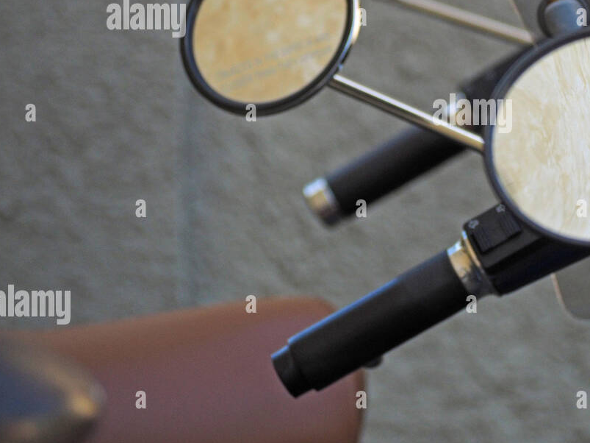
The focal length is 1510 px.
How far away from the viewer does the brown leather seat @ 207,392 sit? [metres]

I'd estimate 0.855 m.

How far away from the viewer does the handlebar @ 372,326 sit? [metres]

I'd estimate 0.674 m.

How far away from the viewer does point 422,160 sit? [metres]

I'd estimate 0.899 m.

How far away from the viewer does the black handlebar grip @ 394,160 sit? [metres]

I'd estimate 0.895 m.

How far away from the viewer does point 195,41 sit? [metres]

I'd estimate 0.718 m.

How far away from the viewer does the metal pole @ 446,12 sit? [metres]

I'd estimate 0.907 m.

